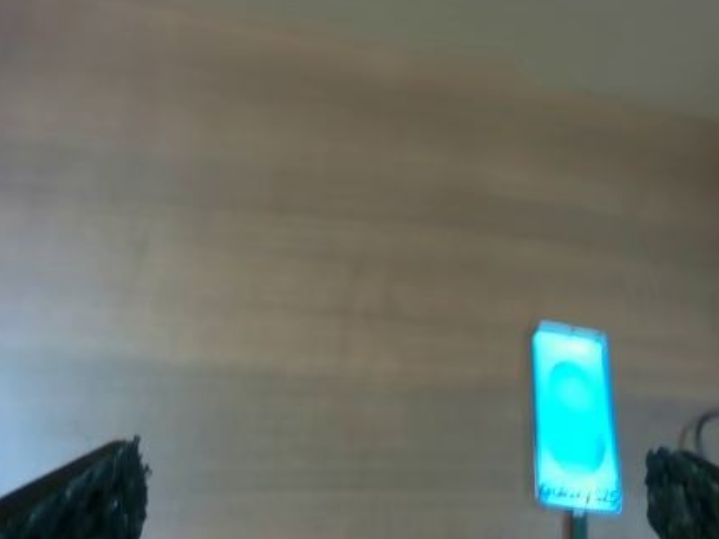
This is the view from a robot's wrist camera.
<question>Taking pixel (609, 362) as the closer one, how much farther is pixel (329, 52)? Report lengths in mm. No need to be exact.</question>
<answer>124</answer>
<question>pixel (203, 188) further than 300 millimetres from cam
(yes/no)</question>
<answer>Yes.</answer>
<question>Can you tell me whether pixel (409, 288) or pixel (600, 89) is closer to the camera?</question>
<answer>pixel (409, 288)</answer>
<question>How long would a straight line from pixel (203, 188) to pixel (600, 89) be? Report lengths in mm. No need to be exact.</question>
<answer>489</answer>
